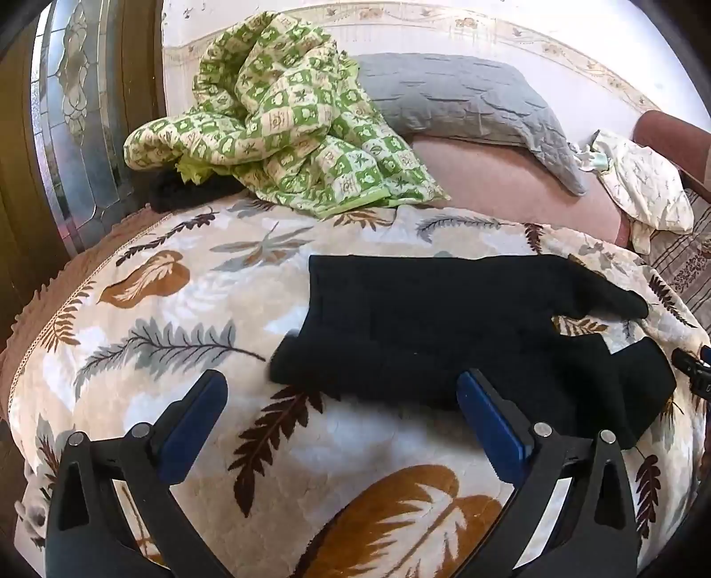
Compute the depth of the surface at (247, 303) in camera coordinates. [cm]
From the lens, the surface at (247, 303) is about 26.0 cm away.
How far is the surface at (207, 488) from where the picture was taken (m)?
Seen from the camera, the surface at (207, 488) lies at a depth of 0.130 m.
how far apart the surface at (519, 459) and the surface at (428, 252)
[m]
distance from the surface at (519, 459) to the surface at (428, 252) is roughly 0.346 m
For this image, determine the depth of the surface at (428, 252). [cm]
From the viewpoint of this photo, the surface at (428, 252) is 37.7 cm away.
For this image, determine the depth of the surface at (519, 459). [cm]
The camera sees the surface at (519, 459) at a depth of 5.5 cm.
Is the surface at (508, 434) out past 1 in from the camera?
yes
